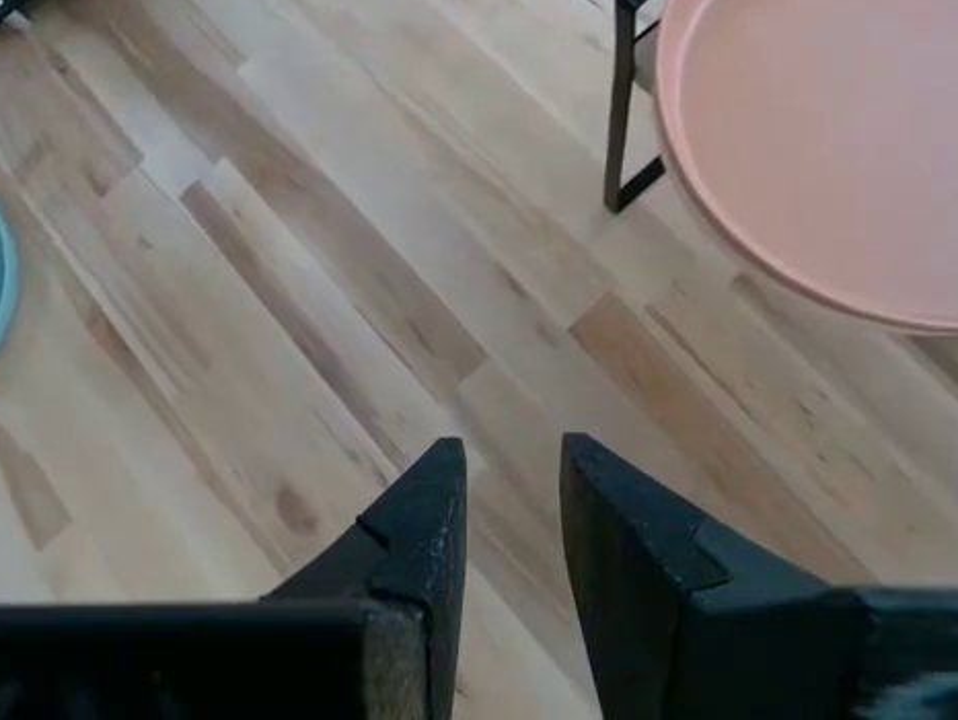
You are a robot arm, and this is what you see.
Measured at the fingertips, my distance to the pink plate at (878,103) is 9.7in.
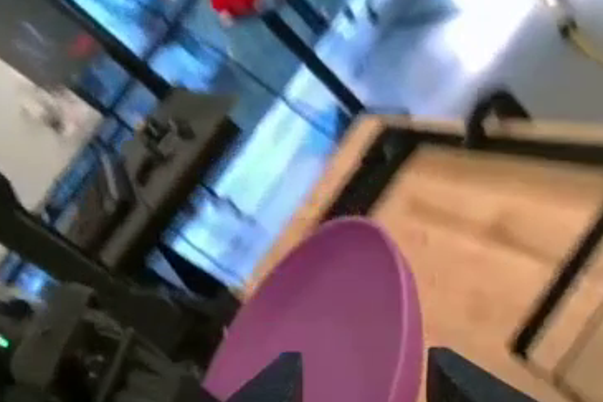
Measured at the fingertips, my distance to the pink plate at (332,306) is 7.2in.
